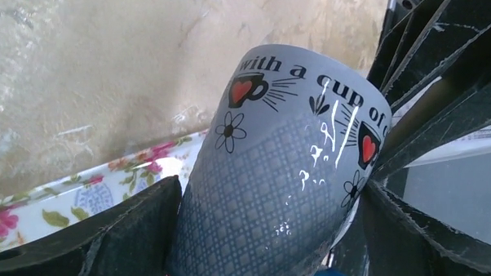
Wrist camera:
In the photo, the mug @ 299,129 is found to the right of the gripper.
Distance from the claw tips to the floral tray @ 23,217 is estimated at 164mm.
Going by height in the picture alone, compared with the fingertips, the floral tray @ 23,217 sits lower.
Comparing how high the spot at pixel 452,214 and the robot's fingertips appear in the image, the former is lower.
